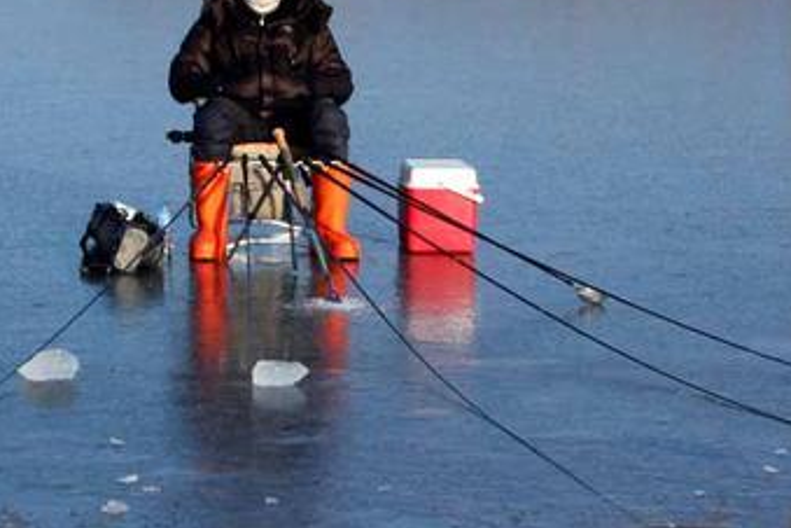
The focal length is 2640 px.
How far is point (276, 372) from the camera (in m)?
7.949
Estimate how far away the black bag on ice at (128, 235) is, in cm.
991.4
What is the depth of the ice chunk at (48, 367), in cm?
807.8
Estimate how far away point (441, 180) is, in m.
10.508
